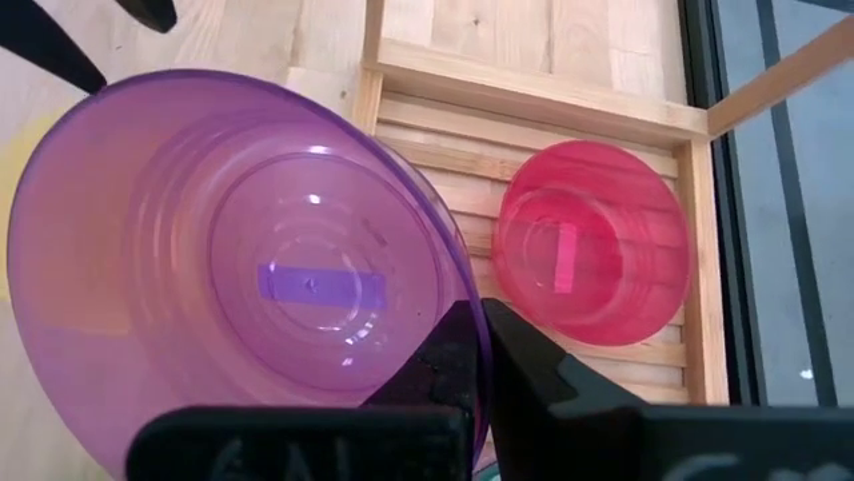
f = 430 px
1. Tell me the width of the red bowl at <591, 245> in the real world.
That'd be about 11.8 cm.
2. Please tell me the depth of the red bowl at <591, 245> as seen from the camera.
About 28.7 cm.
